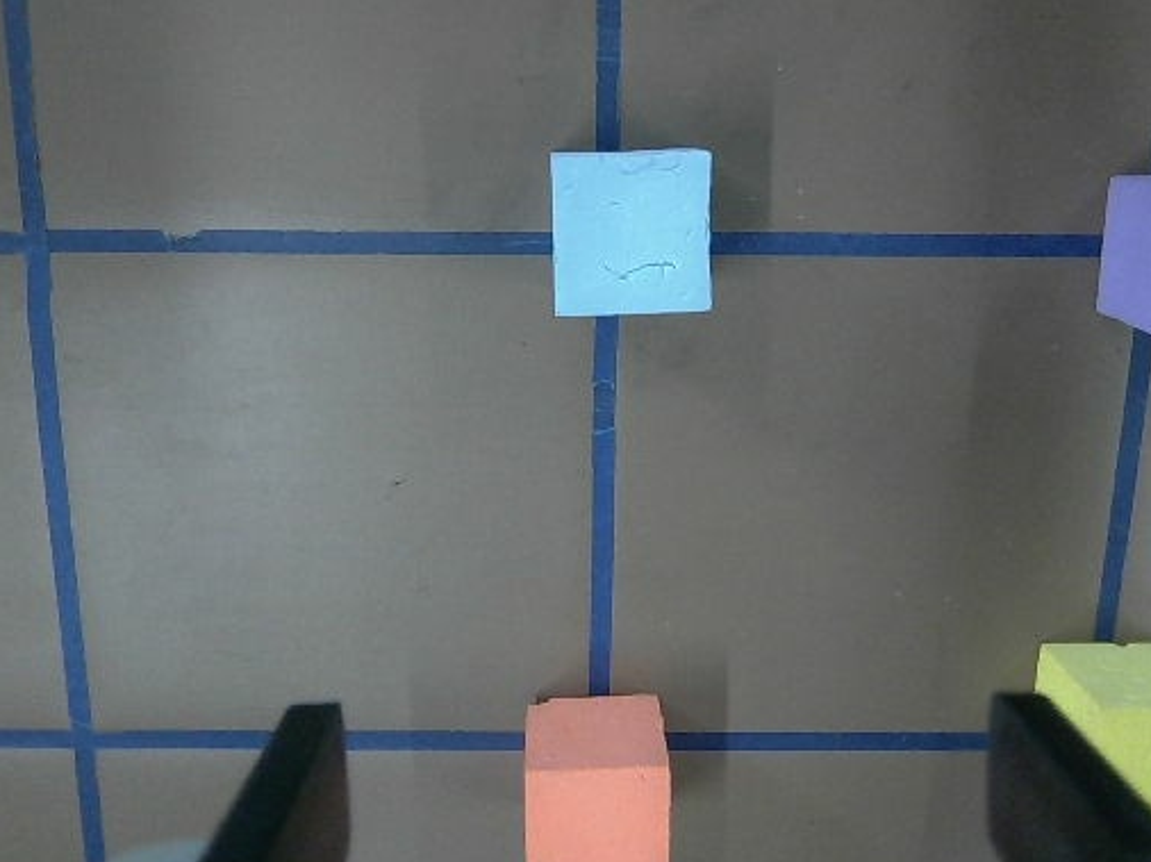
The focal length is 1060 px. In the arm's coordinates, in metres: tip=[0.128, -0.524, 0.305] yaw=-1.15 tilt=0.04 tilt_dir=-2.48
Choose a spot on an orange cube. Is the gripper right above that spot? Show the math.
Orange cube: pixel (597, 788)
Spot straight below the gripper: (604, 367)
Error right in the picture: about -0.008 m
Error up in the picture: about -0.170 m
Picture right, in the arm's axes = (cos(yaw), sin(yaw)) = (cos(-1.15), sin(-1.15)) = (0.408, -0.913)
Picture up, in the arm's axes = (-sin(yaw), cos(yaw)) = (0.913, 0.408)
Move = error right * picture right + error up * picture up = -0.008 * (0.408, -0.913) + (-0.170) * (0.913, 0.408) = (-0.158, -0.062) m
New position = tip + move = (0.128, -0.524) + (-0.158, -0.062) = (-0.030, -0.586) m
Distance to move = sqrt((-0.158)^2 + (-0.062)^2) = 0.170 m
Lined up (within 0.02 m)? 0.170 >= 0.02, so no
